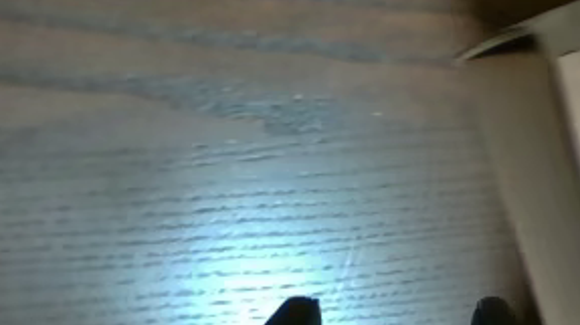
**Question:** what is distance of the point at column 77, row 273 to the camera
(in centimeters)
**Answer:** It's 18.8cm away.

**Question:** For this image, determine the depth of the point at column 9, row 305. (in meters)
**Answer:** Around 0.189m.

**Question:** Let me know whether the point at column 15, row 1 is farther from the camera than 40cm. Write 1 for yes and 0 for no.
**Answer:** 0

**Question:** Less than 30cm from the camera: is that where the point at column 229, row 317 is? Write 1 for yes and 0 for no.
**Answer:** 1

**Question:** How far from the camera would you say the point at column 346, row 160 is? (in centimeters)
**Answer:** It's roughly 18.5cm from the lens.

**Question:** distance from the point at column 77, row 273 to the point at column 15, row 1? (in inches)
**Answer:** Just about 2.9in.

